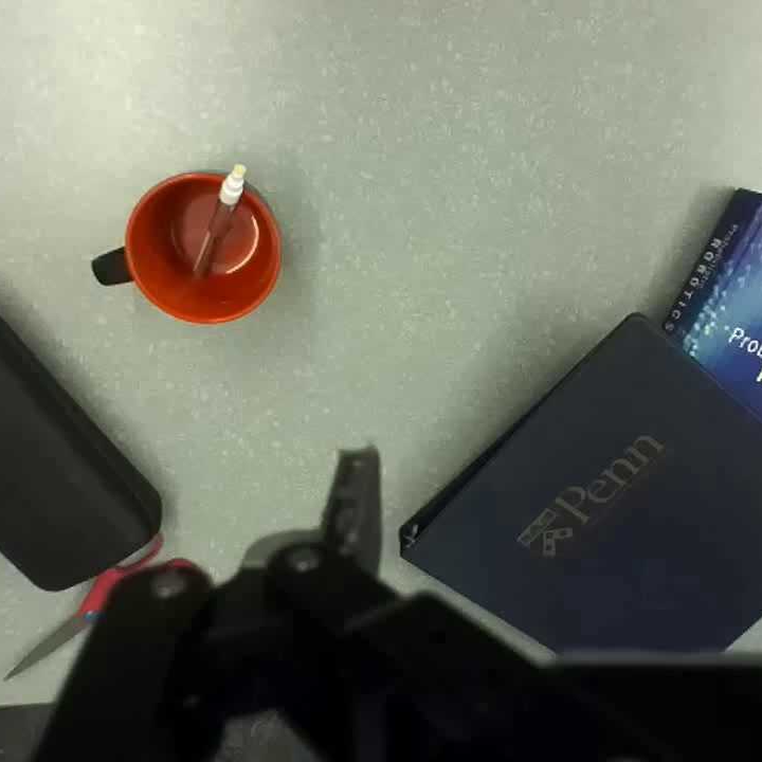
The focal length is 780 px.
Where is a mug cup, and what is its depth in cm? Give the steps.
Pixel: (166, 277)
Opposite edges: (131, 215), (276, 280)
Size in the image = √((276 − 131)² + (280 − 215)²) = 159 px
Physical size ≈ 9.4 cm
Distance from the camera = focal length × physical size / size in the image = 780 × 9.4 / 159 = 46.1 cm
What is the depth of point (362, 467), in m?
0.149
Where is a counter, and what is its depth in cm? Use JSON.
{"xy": [429, 191], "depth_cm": 54.6}
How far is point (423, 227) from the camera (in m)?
0.554
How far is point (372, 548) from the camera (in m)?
0.141
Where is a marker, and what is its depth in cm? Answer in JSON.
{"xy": [217, 227], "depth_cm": 47.0}
